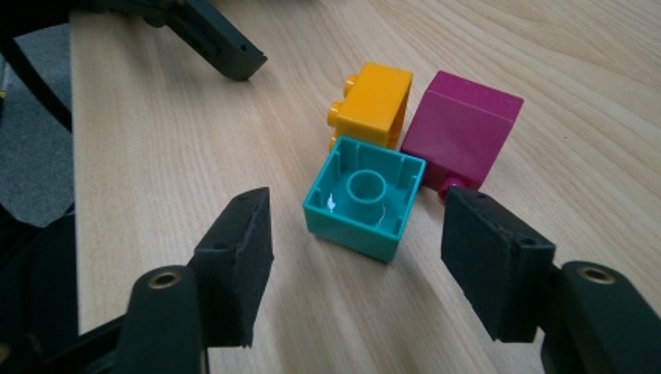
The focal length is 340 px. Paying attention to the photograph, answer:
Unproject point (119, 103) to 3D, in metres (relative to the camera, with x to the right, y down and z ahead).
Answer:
(-0.104, -0.041, 0.166)

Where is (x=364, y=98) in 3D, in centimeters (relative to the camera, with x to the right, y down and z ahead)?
(1.2, -3.1, 11.9)

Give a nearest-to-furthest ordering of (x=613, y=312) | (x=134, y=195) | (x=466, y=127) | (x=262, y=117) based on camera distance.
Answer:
(x=613, y=312) < (x=466, y=127) < (x=134, y=195) < (x=262, y=117)

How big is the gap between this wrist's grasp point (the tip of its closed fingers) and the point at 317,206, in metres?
0.01

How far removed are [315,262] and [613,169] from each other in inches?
4.99

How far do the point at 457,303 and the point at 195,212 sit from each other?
3.95 inches

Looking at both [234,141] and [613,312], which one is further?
[234,141]

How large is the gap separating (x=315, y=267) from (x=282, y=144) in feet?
0.19

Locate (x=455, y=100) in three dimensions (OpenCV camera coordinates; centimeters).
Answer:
(4.3, -3.0, 11.6)

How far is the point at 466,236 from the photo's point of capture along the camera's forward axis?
3.28 inches

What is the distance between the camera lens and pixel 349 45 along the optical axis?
0.19 meters

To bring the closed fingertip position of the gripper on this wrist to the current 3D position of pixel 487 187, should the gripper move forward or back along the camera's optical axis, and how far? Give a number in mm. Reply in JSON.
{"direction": "forward", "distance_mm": 22}

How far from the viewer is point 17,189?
2.735 feet

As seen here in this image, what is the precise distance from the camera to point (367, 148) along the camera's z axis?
0.386 feet

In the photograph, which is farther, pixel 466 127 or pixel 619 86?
pixel 619 86

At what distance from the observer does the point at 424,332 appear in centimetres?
10.6

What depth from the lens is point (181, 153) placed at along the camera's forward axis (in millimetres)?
148

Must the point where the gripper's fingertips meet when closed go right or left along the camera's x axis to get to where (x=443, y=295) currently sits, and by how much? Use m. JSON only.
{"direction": "right", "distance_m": 0.029}

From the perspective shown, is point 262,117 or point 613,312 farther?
point 262,117

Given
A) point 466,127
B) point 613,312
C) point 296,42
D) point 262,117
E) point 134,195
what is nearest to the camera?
point 613,312

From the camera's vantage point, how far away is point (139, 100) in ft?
0.55

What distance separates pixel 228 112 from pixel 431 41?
11.6 centimetres

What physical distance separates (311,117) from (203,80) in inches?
2.48

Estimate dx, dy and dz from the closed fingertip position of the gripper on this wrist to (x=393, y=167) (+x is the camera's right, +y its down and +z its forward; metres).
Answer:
(0.013, -0.013, 0.006)

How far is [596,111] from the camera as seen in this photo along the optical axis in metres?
0.15

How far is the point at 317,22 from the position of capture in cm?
19.9

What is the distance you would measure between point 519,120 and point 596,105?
0.04 meters
